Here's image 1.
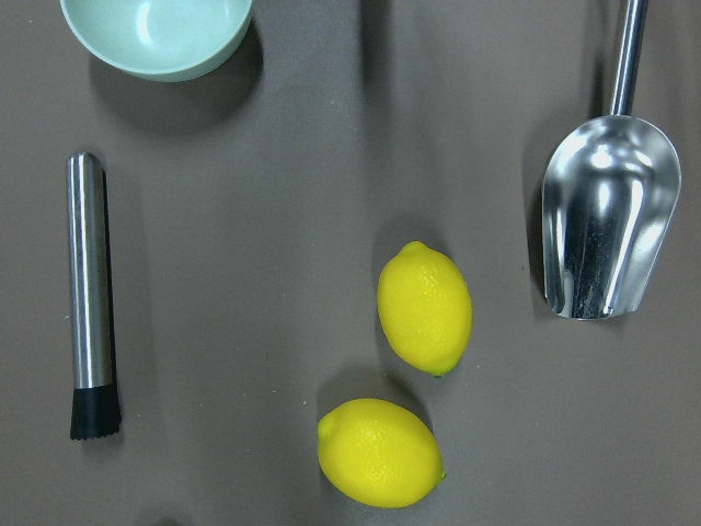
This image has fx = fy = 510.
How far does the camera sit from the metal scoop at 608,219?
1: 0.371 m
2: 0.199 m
1
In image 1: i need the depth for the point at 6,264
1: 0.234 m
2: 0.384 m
2
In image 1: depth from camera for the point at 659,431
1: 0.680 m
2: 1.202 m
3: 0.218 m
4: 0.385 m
4
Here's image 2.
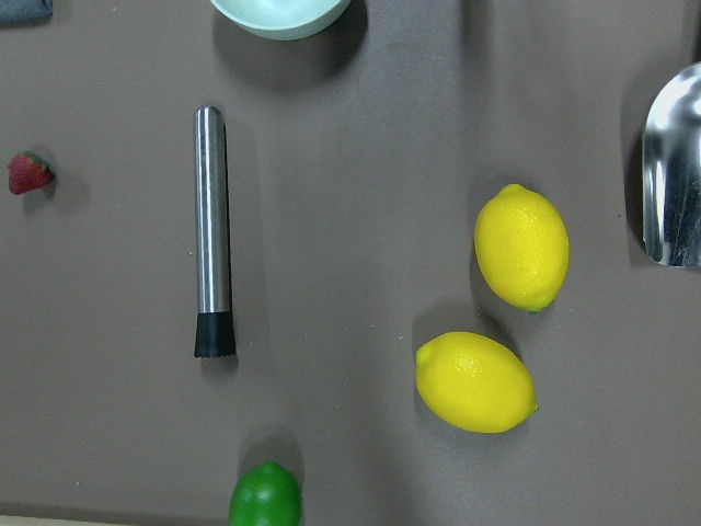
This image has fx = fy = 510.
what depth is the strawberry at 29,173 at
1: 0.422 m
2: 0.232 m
1
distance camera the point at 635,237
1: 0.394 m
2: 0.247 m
1
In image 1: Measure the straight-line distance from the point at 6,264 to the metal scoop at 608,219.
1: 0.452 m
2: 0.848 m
1
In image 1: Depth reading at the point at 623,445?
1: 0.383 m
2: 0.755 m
1
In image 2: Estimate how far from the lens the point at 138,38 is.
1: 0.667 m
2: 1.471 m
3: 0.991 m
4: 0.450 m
4
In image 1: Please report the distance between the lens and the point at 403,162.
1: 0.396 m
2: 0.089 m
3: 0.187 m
1
